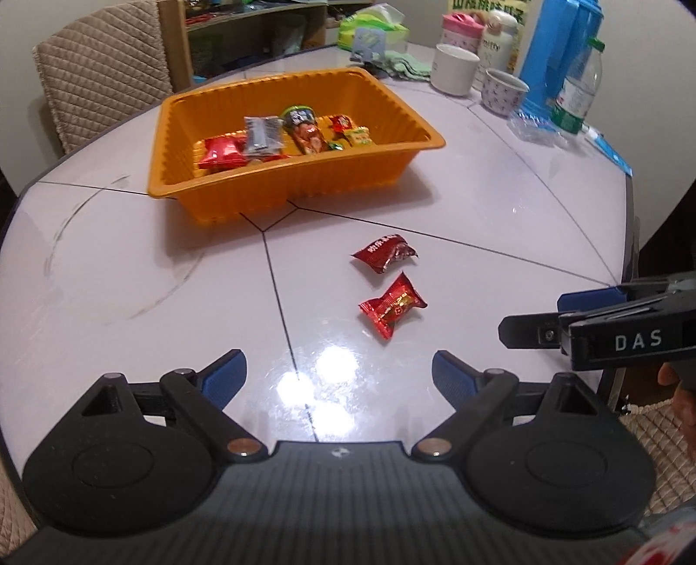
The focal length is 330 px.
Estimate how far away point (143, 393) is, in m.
0.082
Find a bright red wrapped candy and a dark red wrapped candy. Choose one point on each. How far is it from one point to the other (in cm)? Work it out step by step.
Bright red wrapped candy: pixel (391, 306), depth ≈ 23.9 cm
Dark red wrapped candy: pixel (385, 252), depth ≈ 27.0 cm
Difference across the image ≈ 4.2 cm
Depth difference = 27.0 − 23.9 = 3.1 cm
Total distance = √(difference across the image² + depth difference²) = √(4.2² + 3.1²) = 5.2 cm
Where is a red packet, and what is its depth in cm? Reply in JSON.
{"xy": [221, 152], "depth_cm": 31.3}
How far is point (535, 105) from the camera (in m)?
0.503
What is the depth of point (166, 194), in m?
0.221
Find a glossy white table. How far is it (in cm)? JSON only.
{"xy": [478, 209], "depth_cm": 33.7}
